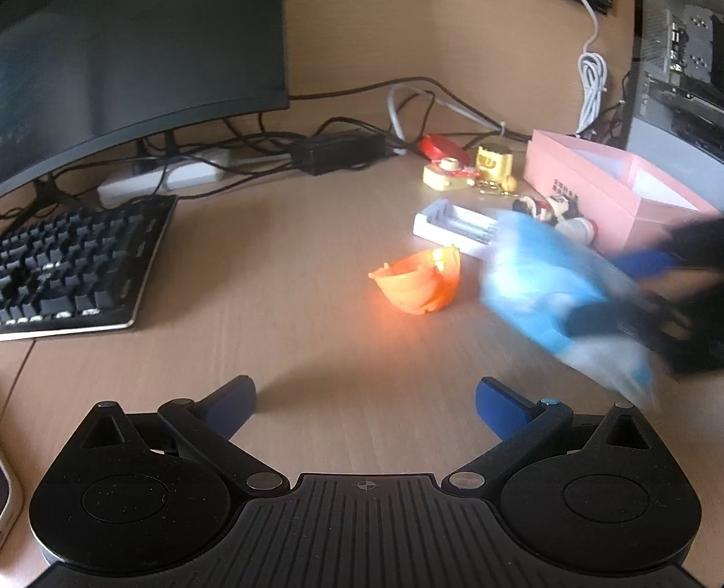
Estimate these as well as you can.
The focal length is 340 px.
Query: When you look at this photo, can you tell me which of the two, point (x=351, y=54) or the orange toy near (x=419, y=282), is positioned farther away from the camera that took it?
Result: That would be point (x=351, y=54).
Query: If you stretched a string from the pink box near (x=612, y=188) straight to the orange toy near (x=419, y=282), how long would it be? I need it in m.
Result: Straight line: 0.21 m.
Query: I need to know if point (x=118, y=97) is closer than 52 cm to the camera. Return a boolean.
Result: True
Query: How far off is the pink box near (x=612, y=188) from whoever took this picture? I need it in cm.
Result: Around 22 cm.
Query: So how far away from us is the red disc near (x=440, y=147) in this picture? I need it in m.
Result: Roughly 0.36 m from the viewpoint.
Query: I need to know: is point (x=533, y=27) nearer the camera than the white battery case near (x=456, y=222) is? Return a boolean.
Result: False
